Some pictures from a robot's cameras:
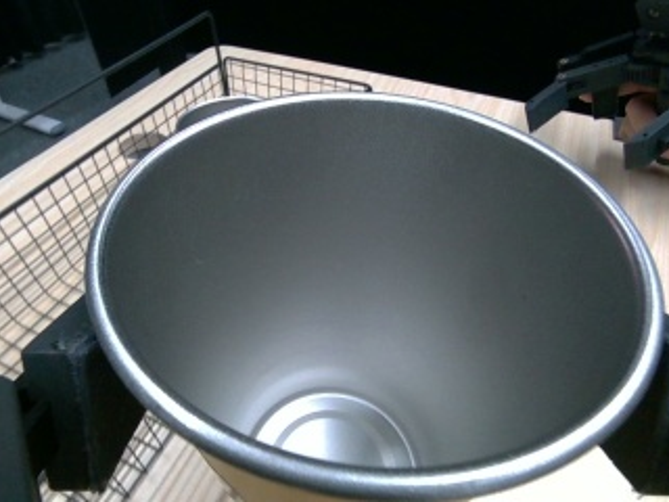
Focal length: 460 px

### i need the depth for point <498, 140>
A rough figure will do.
83 millimetres

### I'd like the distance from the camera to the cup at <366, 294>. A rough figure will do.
127 millimetres

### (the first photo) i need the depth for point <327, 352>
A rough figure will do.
146 millimetres

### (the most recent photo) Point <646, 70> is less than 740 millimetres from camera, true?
yes

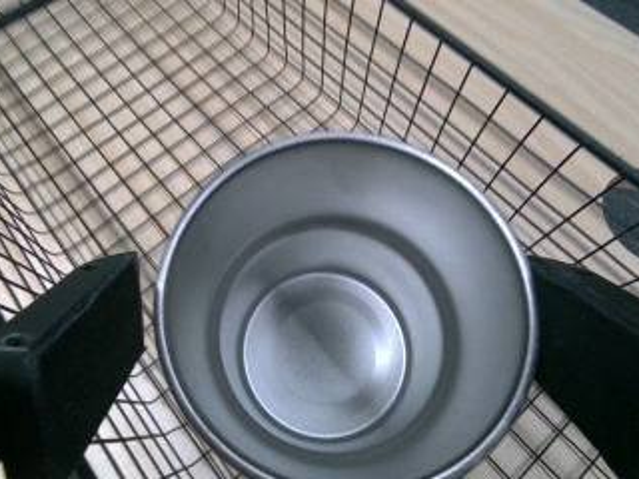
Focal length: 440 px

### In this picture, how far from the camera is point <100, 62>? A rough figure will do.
223 millimetres

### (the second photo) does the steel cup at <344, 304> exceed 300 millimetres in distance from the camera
no

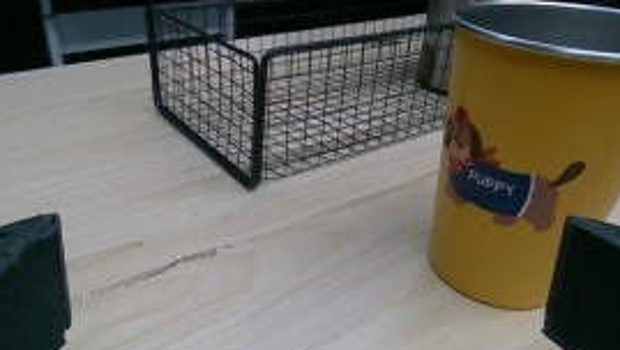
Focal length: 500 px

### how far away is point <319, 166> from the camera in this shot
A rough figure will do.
326 millimetres

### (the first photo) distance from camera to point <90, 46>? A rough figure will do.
2292 millimetres

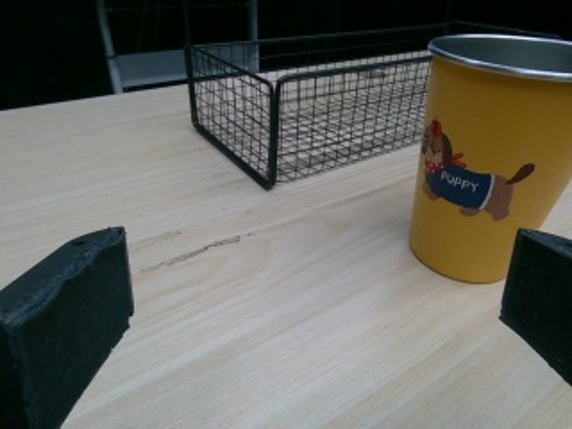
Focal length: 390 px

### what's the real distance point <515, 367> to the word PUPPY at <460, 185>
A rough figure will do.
84 millimetres

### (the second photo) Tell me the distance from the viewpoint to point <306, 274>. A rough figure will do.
117 millimetres

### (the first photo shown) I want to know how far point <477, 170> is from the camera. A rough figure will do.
88 millimetres

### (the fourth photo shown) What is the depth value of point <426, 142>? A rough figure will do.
195 millimetres

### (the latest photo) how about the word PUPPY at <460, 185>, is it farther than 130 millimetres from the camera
yes

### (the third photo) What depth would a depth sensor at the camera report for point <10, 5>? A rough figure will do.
1718 millimetres

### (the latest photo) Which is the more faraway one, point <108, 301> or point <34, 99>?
point <34, 99>

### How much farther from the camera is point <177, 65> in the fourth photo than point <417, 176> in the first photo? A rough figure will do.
1945 millimetres

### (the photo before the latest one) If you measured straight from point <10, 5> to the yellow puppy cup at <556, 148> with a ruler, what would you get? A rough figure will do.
2019 millimetres

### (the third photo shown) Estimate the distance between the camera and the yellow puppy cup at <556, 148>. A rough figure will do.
176 millimetres

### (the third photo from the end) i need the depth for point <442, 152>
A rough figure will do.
212 millimetres

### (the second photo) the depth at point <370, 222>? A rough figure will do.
112 millimetres

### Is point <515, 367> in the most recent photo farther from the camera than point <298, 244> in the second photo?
yes

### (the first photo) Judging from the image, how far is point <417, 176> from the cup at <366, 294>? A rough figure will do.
42 millimetres

